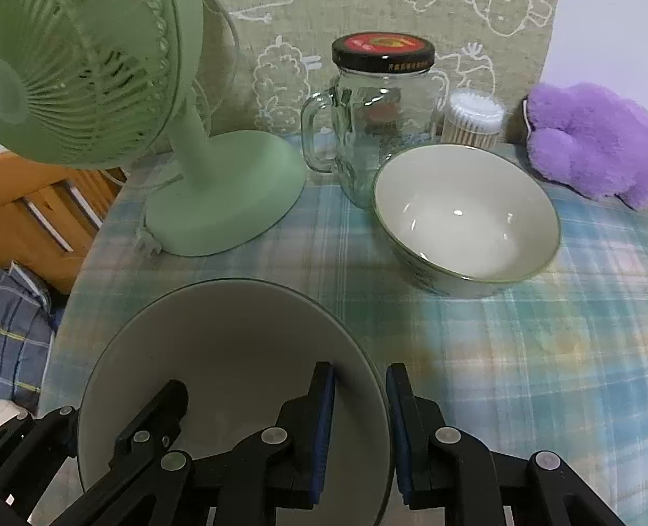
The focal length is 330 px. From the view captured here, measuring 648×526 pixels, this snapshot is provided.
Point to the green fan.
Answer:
(95, 59)

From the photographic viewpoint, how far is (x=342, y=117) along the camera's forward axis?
219mm

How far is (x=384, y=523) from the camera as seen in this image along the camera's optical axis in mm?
142

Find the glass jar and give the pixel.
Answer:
(377, 128)

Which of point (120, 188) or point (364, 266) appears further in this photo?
point (120, 188)

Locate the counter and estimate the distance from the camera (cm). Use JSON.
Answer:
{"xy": [547, 351], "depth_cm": 18.8}

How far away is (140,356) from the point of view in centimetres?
12.6

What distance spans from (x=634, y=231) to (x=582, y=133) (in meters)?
0.126

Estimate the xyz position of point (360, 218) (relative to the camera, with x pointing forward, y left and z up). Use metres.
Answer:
(0.277, -0.031, 0.038)

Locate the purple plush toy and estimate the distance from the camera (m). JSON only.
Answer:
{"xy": [595, 144], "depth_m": 0.234}

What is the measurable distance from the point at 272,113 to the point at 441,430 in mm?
364

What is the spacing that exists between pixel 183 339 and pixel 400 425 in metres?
0.102

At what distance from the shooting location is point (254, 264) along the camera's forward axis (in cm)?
26.0

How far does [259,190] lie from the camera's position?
28.3cm

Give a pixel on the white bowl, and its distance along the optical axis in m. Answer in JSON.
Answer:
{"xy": [467, 221], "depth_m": 0.228}

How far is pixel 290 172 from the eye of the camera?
30.1 centimetres

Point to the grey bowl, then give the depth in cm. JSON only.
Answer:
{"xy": [233, 405], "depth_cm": 14.9}

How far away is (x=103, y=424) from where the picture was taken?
4.02 inches

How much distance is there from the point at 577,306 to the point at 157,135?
32.4 centimetres

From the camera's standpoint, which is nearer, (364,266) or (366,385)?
(366,385)

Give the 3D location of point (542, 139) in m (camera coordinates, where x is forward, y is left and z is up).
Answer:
(0.262, -0.216, 0.132)

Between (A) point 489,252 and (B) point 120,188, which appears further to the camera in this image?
(B) point 120,188

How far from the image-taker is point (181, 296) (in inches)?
5.13
